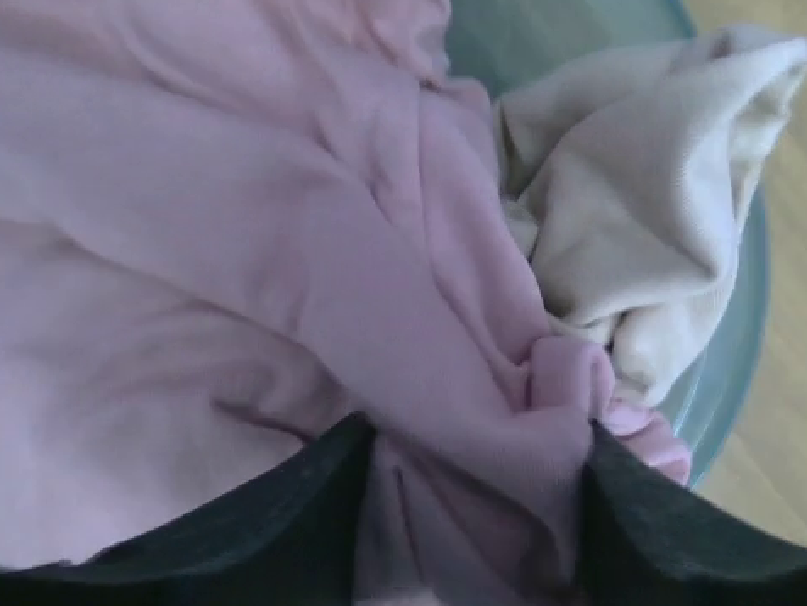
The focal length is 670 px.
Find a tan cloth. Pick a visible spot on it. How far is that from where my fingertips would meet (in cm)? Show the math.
Where the fingertips would meet: pixel (471, 424), depth ≈ 14.9 cm
Tan cloth: pixel (634, 151), depth ≈ 14.0 cm
Ahead = object depth - fingertip depth = 14.0 - 14.9 = -0.9 cm
Right of the fingertips ≈ 3.5 cm
Down from the fingertips ≈ -5.9 cm
Straight-line distance = sqrt(ahead^2 + right^2 + down^2) = sqrt((-0.9)^2 + 3.5^2 + (-5.9)^2) = 6.9 cm
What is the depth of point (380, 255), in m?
0.13
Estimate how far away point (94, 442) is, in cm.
14.2
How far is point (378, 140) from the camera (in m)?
0.14
